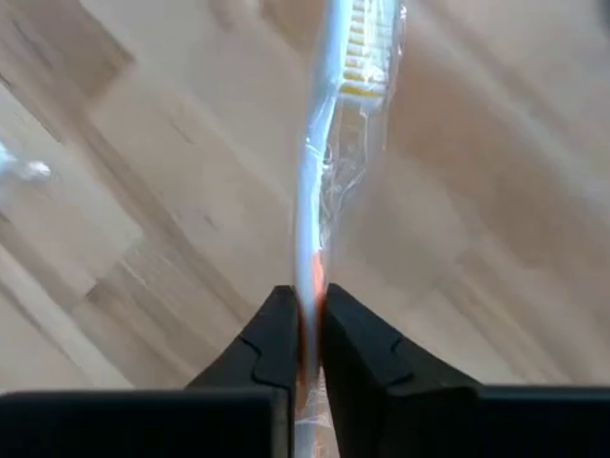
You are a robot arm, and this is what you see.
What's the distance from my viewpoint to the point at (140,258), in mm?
Maybe 150 mm.

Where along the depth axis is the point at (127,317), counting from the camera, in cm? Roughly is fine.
Close to 15 cm.

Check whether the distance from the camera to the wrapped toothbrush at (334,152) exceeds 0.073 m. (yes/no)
yes

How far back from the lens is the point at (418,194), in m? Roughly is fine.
I'd estimate 0.15 m.

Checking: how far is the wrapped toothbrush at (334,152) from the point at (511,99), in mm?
It's about 66 mm.

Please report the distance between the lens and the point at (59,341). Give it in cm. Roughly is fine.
Looks like 15 cm.

